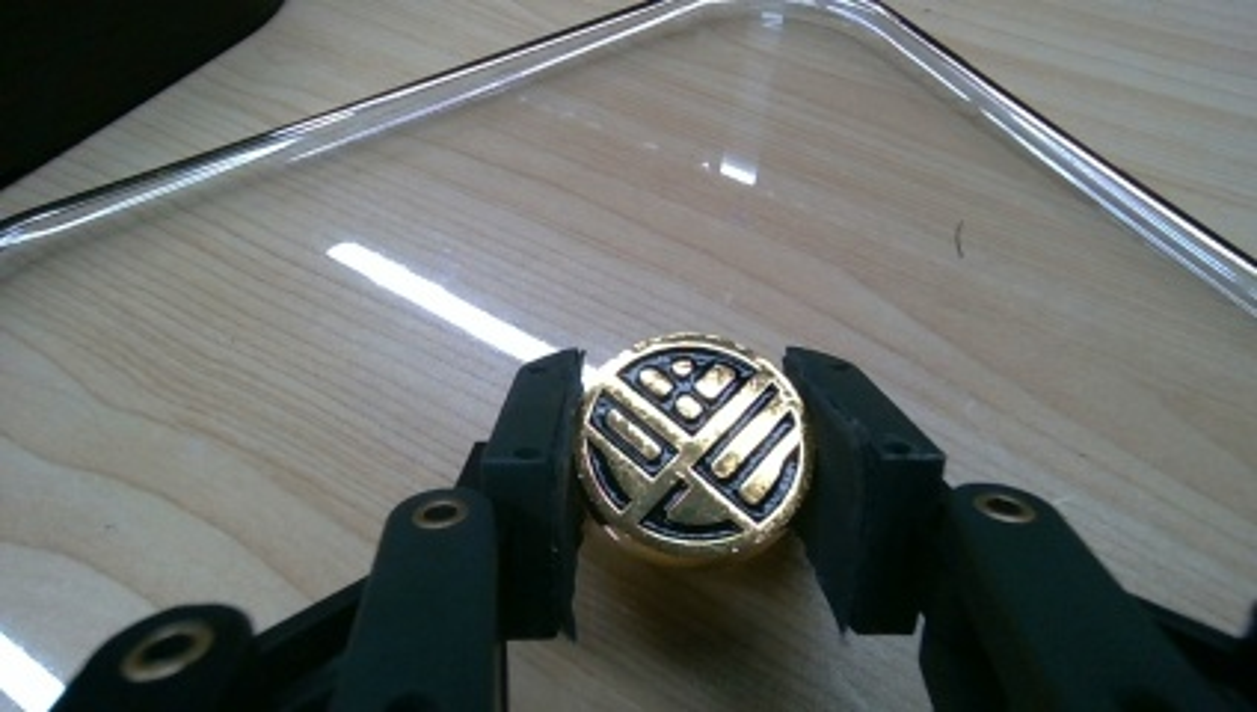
In reality, the round black-and-gold medallion near x=692, y=452 is 26 mm wide.
